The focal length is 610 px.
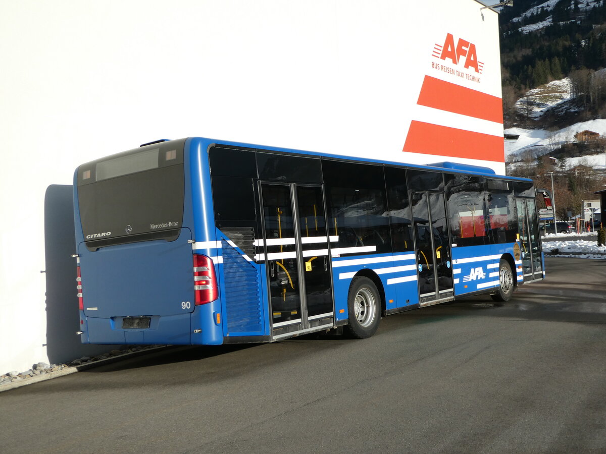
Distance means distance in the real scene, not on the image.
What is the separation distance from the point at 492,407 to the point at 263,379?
2.79m

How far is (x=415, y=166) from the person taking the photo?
11680mm

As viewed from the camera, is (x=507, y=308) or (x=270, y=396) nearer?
(x=270, y=396)

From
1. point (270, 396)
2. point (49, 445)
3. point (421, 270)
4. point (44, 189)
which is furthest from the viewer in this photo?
point (421, 270)

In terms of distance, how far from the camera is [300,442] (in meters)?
4.77

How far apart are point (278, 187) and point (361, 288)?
7.93 ft

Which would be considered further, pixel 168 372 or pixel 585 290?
pixel 585 290

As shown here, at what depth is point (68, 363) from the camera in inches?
379

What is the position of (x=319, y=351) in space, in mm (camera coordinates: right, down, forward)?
(239, 1823, 8922)

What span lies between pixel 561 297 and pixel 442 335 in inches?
257

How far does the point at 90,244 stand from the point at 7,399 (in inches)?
87.1

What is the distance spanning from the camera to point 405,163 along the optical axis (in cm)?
1139

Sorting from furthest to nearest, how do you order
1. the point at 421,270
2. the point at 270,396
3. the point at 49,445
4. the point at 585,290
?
1. the point at 585,290
2. the point at 421,270
3. the point at 270,396
4. the point at 49,445

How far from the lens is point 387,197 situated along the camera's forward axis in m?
10.8

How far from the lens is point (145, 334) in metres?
7.80

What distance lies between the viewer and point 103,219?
8305mm

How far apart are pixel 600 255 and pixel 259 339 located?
30.5 meters

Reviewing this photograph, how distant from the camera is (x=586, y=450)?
14.3 feet

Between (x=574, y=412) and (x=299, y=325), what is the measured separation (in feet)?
13.3

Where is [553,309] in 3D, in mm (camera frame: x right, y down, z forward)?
(5141, 1693, 12539)

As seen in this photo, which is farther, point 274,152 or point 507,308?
point 507,308

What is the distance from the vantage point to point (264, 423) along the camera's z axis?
536 cm

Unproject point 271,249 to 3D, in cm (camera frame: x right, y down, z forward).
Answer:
(-42, 30, 823)
